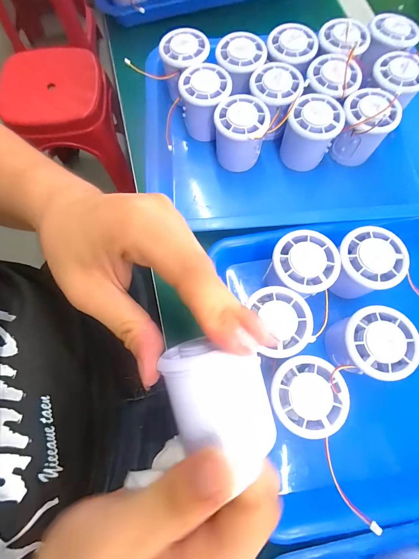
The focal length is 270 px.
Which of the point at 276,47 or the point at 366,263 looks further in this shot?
the point at 276,47

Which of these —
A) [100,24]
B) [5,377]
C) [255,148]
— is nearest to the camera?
[5,377]

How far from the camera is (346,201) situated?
0.355 metres

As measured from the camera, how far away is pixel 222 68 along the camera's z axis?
0.294m

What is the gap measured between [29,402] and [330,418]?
0.840 ft

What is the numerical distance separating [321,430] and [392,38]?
1.304ft

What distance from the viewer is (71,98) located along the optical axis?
79.1 centimetres

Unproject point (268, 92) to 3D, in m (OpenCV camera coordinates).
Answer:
(0.062, -0.194, 0.283)

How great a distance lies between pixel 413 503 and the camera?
0.685ft

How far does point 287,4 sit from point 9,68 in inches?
30.03

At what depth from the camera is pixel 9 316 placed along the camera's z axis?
27.2cm

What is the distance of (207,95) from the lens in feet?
0.927

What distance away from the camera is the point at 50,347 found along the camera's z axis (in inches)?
11.14

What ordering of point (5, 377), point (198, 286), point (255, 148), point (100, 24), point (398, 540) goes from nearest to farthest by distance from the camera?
point (198, 286)
point (398, 540)
point (5, 377)
point (255, 148)
point (100, 24)

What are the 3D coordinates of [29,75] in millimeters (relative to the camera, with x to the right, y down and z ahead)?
(-505, -572, 763)

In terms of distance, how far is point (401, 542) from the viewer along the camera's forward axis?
200 mm

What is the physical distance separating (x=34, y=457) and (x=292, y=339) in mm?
242

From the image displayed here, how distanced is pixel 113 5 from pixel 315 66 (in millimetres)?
289

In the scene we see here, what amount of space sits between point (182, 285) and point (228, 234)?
0.159m

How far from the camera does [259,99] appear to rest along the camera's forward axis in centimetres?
28.0

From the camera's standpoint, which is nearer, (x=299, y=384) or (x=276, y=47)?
(x=299, y=384)

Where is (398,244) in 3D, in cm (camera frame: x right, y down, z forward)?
(16.2, -3.0, 23.2)

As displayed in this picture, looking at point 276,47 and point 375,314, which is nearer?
point 375,314
